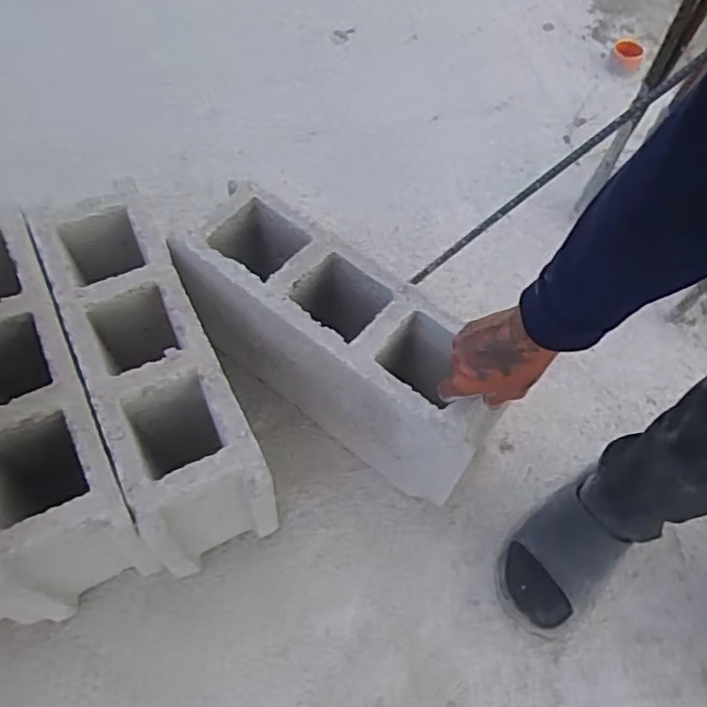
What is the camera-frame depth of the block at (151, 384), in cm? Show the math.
Edges: (83, 203), (220, 545)
Physical size parallel to the image plane ≈ 41.0 cm
Apparent size = √((220 - 83)² + (545 - 203)²) = 368 px
Focal length ≈ 620 px
Distance = focal length · physical size / apparent size = 620 · 41.0 / 368 = 69.1 cm
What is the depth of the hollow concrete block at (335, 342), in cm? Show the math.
Edges: (177, 236), (469, 464)
Physical size parallel to the image plane ≈ 42.3 cm
Apparent size = √((469 - 177)² + (464 - 236)²) = 370 px
Distance = focal length · physical size / apparent size = 620 · 42.3 / 370 = 70.9 cm
